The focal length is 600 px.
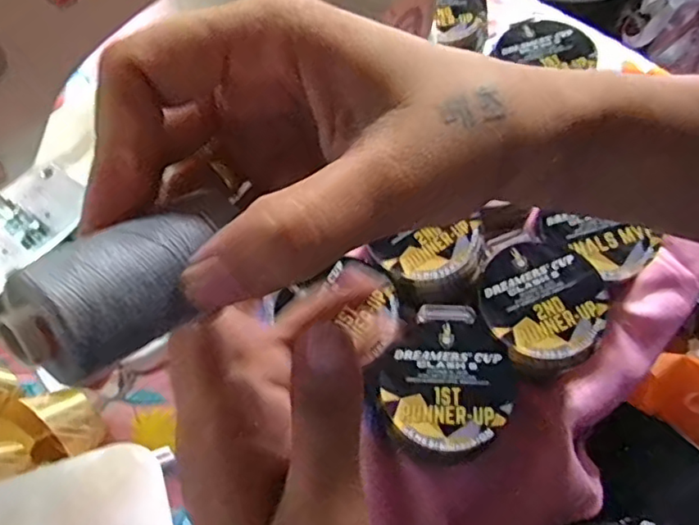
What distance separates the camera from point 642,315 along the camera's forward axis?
0.400 m

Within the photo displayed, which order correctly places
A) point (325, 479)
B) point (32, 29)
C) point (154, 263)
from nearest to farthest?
point (154, 263) < point (325, 479) < point (32, 29)

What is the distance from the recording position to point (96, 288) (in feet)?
0.414

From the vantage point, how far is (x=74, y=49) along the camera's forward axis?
25.0 centimetres

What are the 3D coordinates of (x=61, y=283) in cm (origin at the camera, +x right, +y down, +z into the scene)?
(-5.9, 0.4, 12.3)

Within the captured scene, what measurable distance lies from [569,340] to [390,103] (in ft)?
0.810

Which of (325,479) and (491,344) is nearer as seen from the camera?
(325,479)

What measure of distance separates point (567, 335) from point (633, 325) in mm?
75

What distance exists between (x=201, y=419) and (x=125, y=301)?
0.057 metres

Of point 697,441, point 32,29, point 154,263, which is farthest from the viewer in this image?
point 697,441

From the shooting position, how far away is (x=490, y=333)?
35.5 cm

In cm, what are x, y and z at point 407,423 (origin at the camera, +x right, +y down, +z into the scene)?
(3.2, 8.9, 33.5)

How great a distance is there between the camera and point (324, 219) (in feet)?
0.441

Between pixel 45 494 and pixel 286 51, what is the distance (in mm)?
269

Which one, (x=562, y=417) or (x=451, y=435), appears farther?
(x=562, y=417)

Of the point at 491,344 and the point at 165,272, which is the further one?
the point at 491,344

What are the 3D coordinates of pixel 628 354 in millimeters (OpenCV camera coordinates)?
(182, 60, 392)

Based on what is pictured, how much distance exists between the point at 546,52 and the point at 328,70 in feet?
1.177

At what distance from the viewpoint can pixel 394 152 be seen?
143 mm

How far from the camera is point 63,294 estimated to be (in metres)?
0.122

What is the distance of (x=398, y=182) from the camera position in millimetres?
141

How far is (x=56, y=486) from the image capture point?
310 mm

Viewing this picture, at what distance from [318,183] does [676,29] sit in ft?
3.381
